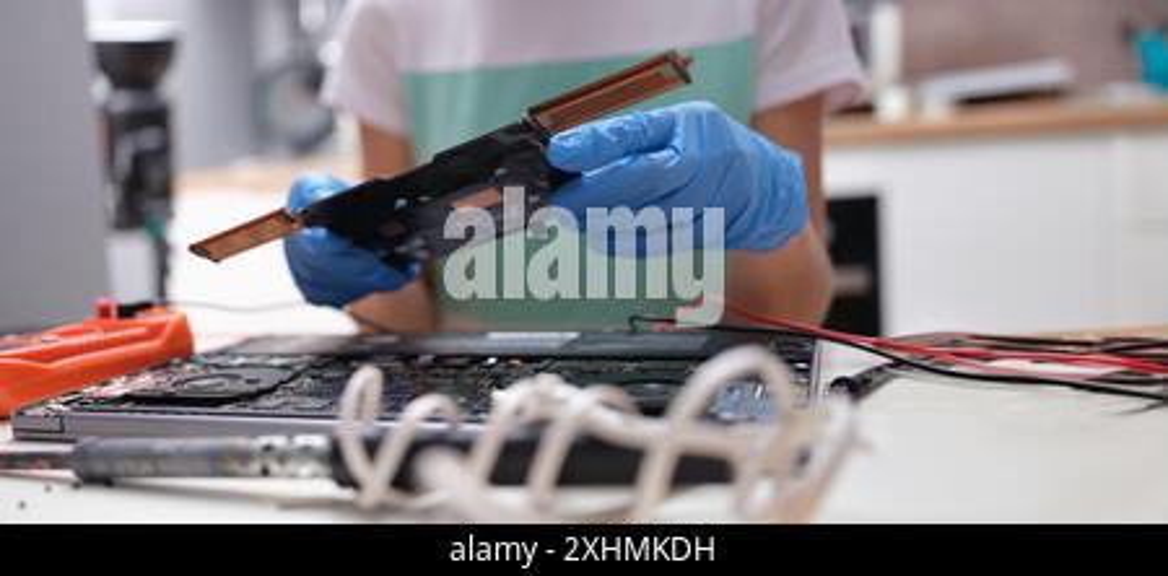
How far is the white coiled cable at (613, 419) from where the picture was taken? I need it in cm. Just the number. 60.1
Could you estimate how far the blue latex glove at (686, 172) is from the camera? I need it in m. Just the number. 0.885
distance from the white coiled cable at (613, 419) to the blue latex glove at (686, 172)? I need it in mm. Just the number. 307
